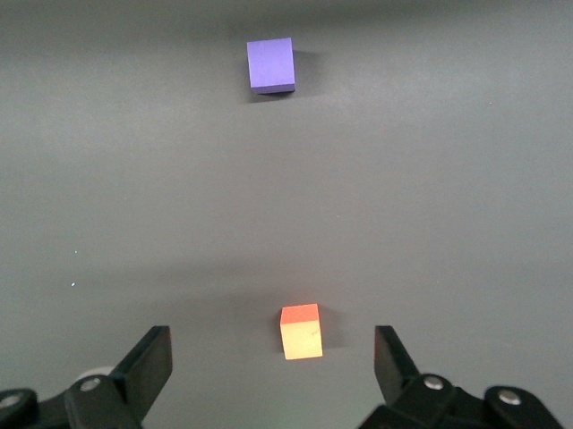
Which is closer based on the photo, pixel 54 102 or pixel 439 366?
pixel 54 102

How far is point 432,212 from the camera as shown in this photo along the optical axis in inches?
21.78

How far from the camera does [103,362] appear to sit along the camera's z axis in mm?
633

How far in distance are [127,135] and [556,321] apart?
77.3 centimetres

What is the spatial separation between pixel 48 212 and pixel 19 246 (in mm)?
87

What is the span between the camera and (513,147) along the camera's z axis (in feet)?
1.73

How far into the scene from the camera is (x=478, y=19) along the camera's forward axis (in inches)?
19.62

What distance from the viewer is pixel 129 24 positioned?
1.714 feet

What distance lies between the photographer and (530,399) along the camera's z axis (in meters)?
0.09

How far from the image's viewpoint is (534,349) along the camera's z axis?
58.9 cm

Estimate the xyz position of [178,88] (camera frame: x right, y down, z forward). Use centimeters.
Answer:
(-17.1, -19.9, 53.6)

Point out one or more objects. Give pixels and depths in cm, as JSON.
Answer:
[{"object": "purple block", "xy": [271, 64], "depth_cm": 47.1}, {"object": "orange block", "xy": [301, 332], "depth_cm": 54.0}]

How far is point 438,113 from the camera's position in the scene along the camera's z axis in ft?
1.72

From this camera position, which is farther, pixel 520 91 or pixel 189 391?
pixel 189 391

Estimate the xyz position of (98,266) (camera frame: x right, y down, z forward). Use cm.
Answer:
(-33.0, 8.9, 59.8)

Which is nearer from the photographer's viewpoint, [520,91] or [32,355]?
[520,91]

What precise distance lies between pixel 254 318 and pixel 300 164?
27.7cm

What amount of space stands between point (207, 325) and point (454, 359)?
1.431ft
